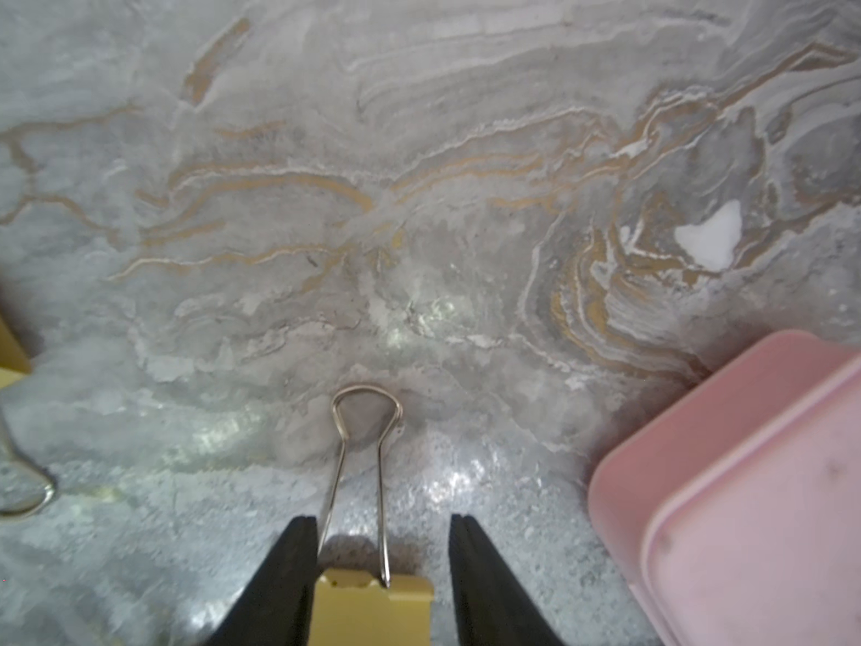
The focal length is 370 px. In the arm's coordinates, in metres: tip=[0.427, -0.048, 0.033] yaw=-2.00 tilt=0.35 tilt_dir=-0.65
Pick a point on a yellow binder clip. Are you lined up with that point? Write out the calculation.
Yellow binder clip: at (372, 611)
Where the gripper would land: (383, 490)
Offset right in the image ≈ -0.003 m
Offset up in the image ≈ -0.029 m
Image right, in the arm's axes = (cos(yaw), sin(yaw)) = (cos(-2.00), sin(-2.00)) = (-0.416, -0.909)
Image up, in the arm's axes = (-sin(yaw), cos(yaw)) = (0.909, -0.416)
Move = offset right * image right + offset up * image up = -0.003 * (-0.416, -0.909) + (-0.029) * (0.909, -0.416) = (-0.025, 0.015) m
Target = tip + move = (0.427, -0.048) + (-0.025, 0.015) = (0.402, -0.033) m
Length of the move = sqrt((-0.025)^2 + 0.015^2) = 0.029 m
Lined up (within 0.02 m)? 0.029 >= 0.02, so no
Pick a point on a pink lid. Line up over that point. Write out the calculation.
Pink lid: at (794, 486)
Where the gripper would land: (383, 490)
Offset right in the image ≈ 0.105 m
Offset up in the image ≈ 0.014 m
Image right, in the arm's axes = (cos(yaw), sin(yaw)) = (cos(-2.00), sin(-2.00)) = (-0.416, -0.909)
Image up, in the arm's axes = (-sin(yaw), cos(yaw)) = (0.909, -0.416)
Move = offset right * image right + offset up * image up = 0.105 * (-0.416, -0.909) + 0.014 * (0.909, -0.416) = (-0.031, -0.101) m
Target = tip + move = (0.427, -0.048) + (-0.031, -0.101) = (0.396, -0.149) m
Length of the move = sqrt((-0.031)^2 + (-0.101)^2) = 0.106 m
Lined up before the move (within 0.02 m)? 0.106 >= 0.02, so no
